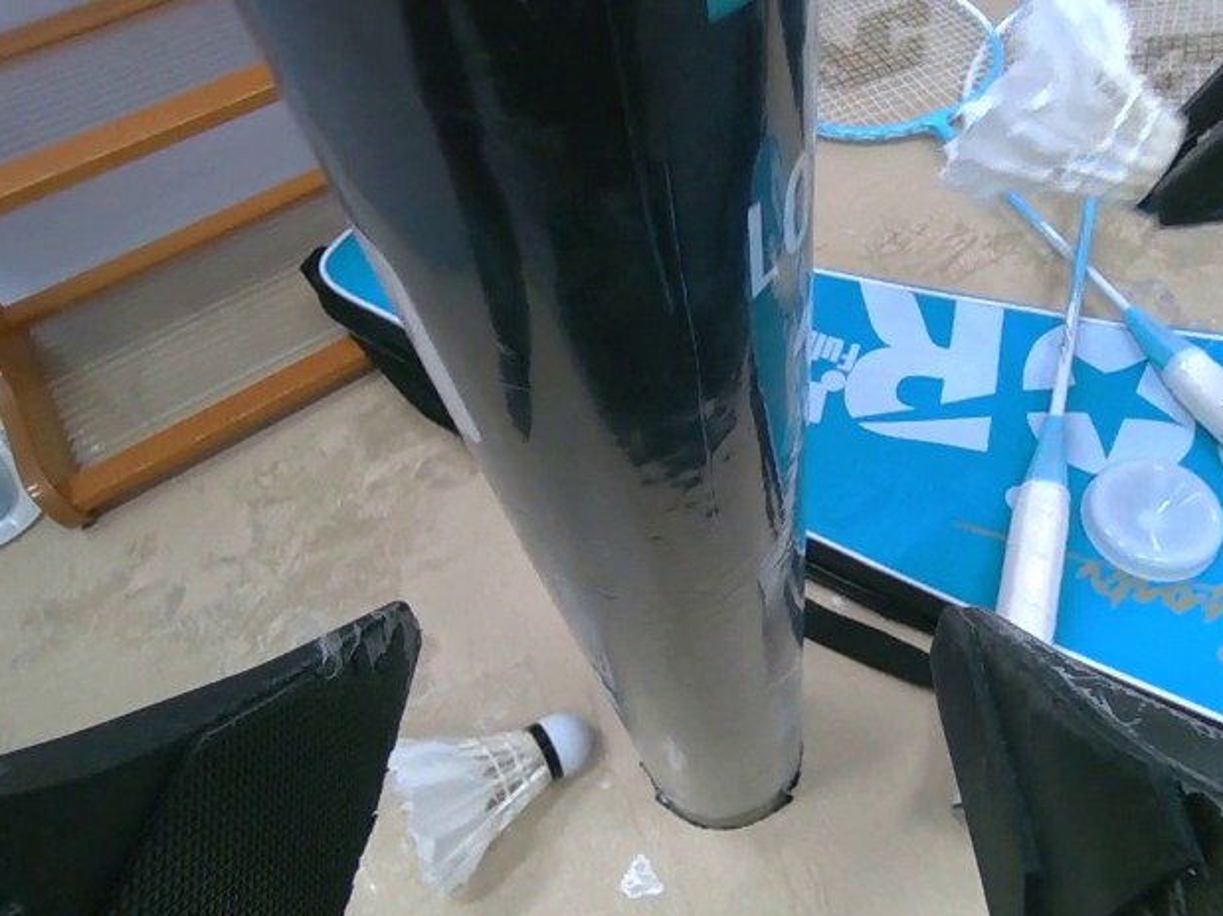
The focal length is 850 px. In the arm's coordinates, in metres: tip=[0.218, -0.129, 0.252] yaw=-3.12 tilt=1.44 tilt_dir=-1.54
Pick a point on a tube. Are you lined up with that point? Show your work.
Tube: at (564, 143)
Where the gripper would land, going straight down: (762, 880)
Offset right in the picture ≈ -0.004 m
Offset up in the picture ≈ 0.012 m
Picture right, in the arm's axes = (cos(yaw), sin(yaw)) = (cos(-3.12), sin(-3.12)) = (-1.000, -0.022)
Picture up, in the arm's axes = (-sin(yaw), cos(yaw)) = (0.022, -1.000)
Move = offset right × picture right + offset up × picture up = -0.004 × (-1.000, -0.022) + 0.012 × (0.022, -1.000) = (0.004, -0.012) m
Target = tip + move = (0.218, -0.129) + (0.004, -0.012) = (0.222, -0.141) m
Distance to move = √(0.004² + (-0.012)²) = 0.013 m
Lined up (within 0.02 m)? 0.013 < 0.02, so yes
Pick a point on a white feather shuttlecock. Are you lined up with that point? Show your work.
White feather shuttlecock: at (1071, 129)
Where the gripper would land, going straight down: (762, 880)
Offset right in the picture ≈ 0.099 m
Offset up in the picture ≈ 0.147 m
Picture right, in the arm's axes = (cos(yaw), sin(yaw)) = (cos(-3.12), sin(-3.12)) = (-1.000, -0.022)
Picture up, in the arm's axes = (-sin(yaw), cos(yaw)) = (0.022, -1.000)
Move = offset right × picture right + offset up × picture up = 0.099 × (-1.000, -0.022) + 0.147 × (0.022, -1.000) = (-0.096, -0.149) m
Target = tip + move = (0.218, -0.129) + (-0.096, -0.149) = (0.122, -0.278) m
Distance to move = √((-0.096)² + (-0.149)²) = 0.177 m
Lined up (within 0.02 m)? 0.177 ≥ 0.02, so no
